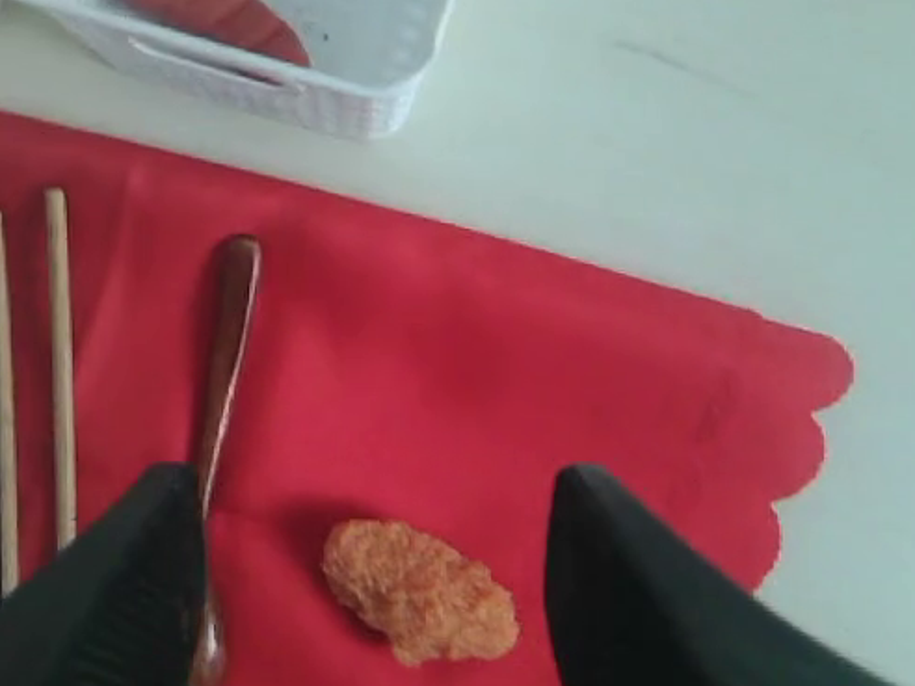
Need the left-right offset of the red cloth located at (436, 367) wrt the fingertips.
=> Right: 1.0 inches.
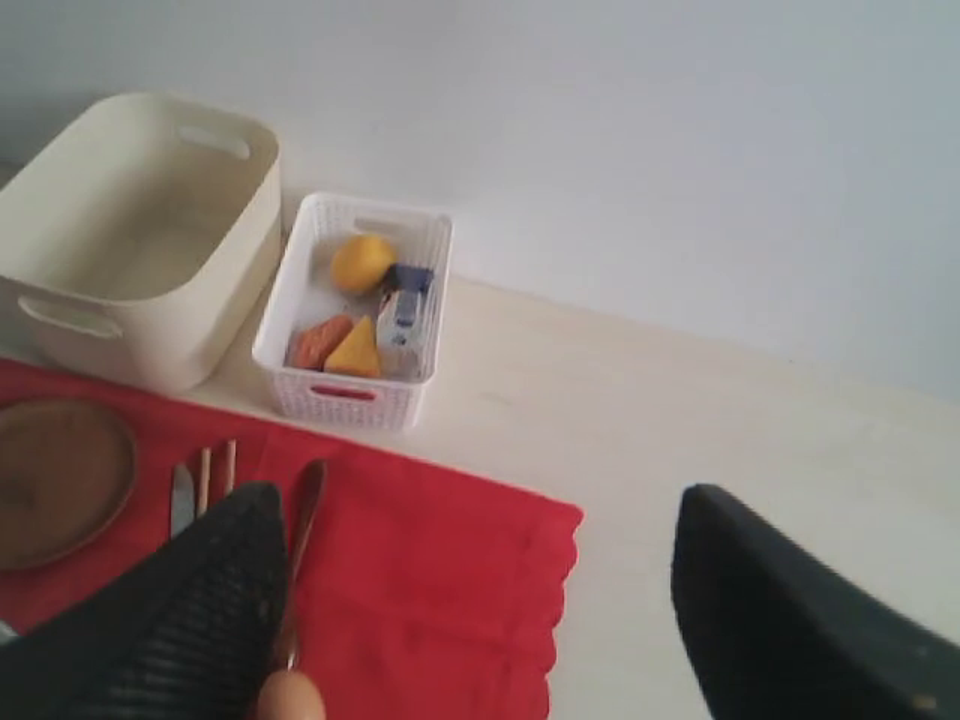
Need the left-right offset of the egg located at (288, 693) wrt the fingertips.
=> Left: 4.7 inches.
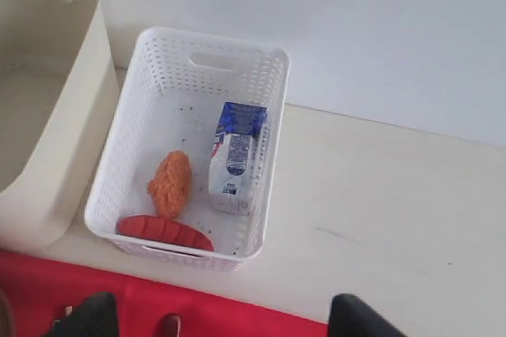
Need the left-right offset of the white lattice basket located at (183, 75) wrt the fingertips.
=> Left: 1.5 inches.
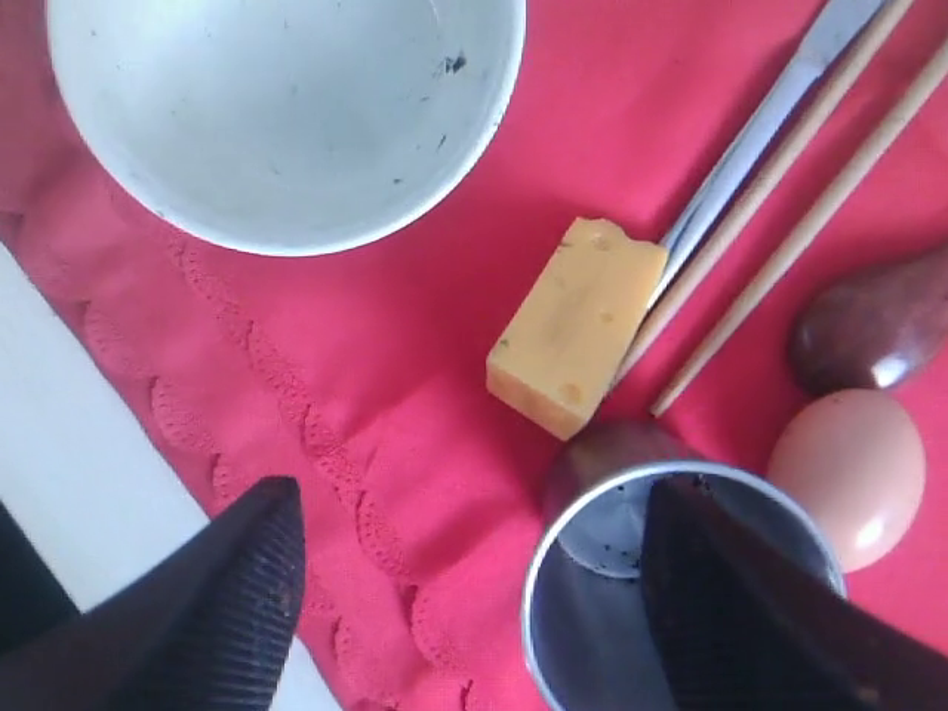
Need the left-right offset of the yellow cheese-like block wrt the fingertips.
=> Right: 0.9 inches.
